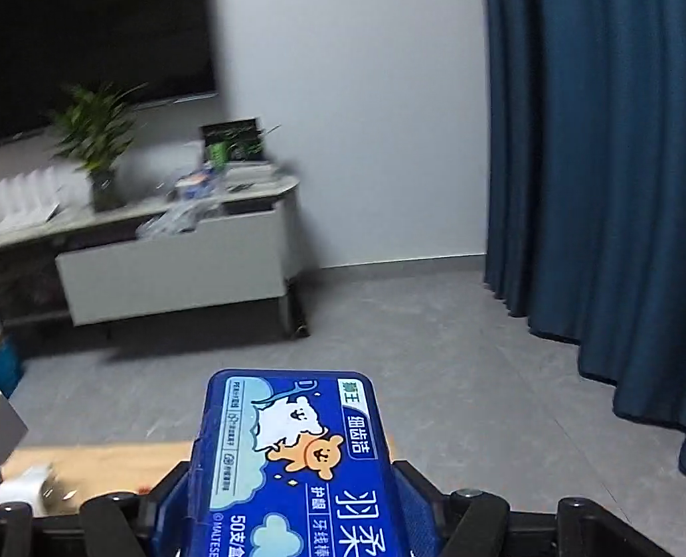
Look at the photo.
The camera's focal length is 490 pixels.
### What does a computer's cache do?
A cache keeps often-used data close at hand so it can be fetched faster.

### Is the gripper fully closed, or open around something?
The gripper is open around a blue case, with its jaws on either side.

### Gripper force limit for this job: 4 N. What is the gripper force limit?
The gripper force limit is 4 N.

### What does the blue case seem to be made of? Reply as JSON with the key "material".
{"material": "plastic"}

### How far is the spot at [119, 325] from where the picture was taken? No need to be exact.
5 ft

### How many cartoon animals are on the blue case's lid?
There are two cartoon animals on the lid.

### i need the depth for the spot at [335, 160]
No need to be exact.
5 ft

